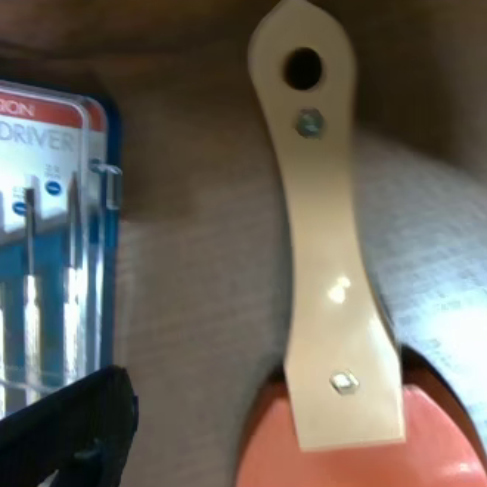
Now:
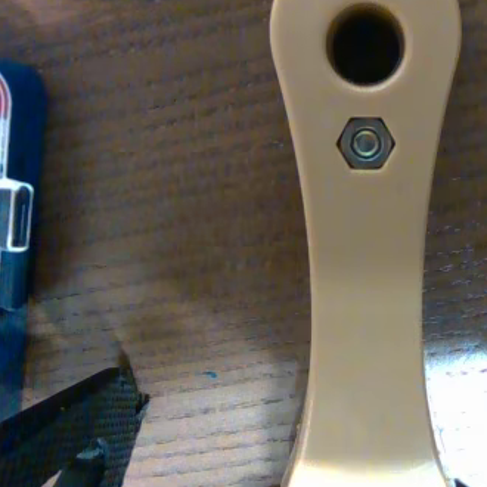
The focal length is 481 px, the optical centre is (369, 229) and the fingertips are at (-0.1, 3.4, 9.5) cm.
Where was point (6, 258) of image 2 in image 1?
[108, 214]
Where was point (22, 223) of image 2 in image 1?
[117, 192]
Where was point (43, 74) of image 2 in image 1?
[120, 103]
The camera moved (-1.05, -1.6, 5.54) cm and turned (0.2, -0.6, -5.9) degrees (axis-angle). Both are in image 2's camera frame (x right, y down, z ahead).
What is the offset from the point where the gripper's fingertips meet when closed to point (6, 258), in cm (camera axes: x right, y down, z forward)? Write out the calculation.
Match in image 1: (108, 214)
Lens distortion: small
With the camera's turn undone = (108, 214) rotated by (-0.2, 0.6, 5.9) degrees = (117, 189)
Parallax in x = 117 - 6 = 111 px
Pixels from centre = 117 - 369 = -252 px
Depth = (focal length · move right - pixels from centre · move ahead) / parallax = (481 · (-1.05) - (-252) · 5.54) / 111 = (-505.05 - (-1396.08)) / 111 = 891.03 / 111 = 8.0 cm
Right of the camera = (x - centre x) · depth / focal length = (6 - 369) · 8.0 / 481 = -6.0 cm
Down from the camera = (y - centre y) · depth / focal length = (258 - 229) · 8.0 / 481 = 0.5 cm
From the fingertips = (right, down, depth) - fingertips = (-6.0, 0.5, 8.0) - (-0.1, 3.4, 9.5) = (-5.9, -2.9, -1.5) cm
Between the fingers? no
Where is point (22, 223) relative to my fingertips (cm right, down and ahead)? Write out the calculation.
Match in image 1: (117, 192)
Lens distortion: small
With the camera's turn undone = (117, 192) rotated by (-0.2, 0.6, 5.9) degrees = (128, 169)
Parallax in x = 128 - 22 = 106 px
Pixels from centre = 128 - 369 = -241 px
Depth = (focal length · move right - pixels from centre · move ahead) / parallax = (481 · (-1.05) - (-241) · 5.54) / 106 = (-505.05 - (-1335.14)) / 106 = 830.09 / 106 = 7.8 cm
Right of the camera = (x - centre x) · depth / focal length = (22 - 369) · 7.8 / 481 = -5.6 cm
Down from the camera = (y - centre y) · depth / focal length = (223 - 229) · 7.8 / 481 = -0.1 cm
From the fingertips = (right, down, depth) - fingertips = (-5.6, -0.1, 7.8) - (-0.1, 3.4, 9.5) = (-5.5, -3.5, -1.7) cm
Between the fingers? no
